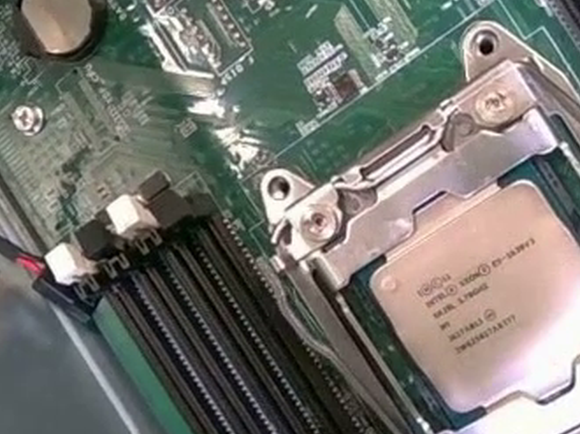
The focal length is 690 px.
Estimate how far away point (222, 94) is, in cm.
16.7
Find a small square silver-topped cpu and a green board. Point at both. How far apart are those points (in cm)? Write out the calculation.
Small square silver-topped cpu: at (493, 299), depth ≈ 15.1 cm
Green board: at (285, 23), depth ≈ 16.1 cm
Difference in the image plane ≈ 7.9 cm
Depth difference = 16.1 − 15.1 = 1.0 cm
Distance = √(difference in the image plane² + depth difference²) = √(7.9² + 1.0²) = 8.0 cm
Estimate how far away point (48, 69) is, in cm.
17.8
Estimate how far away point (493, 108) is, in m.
0.15
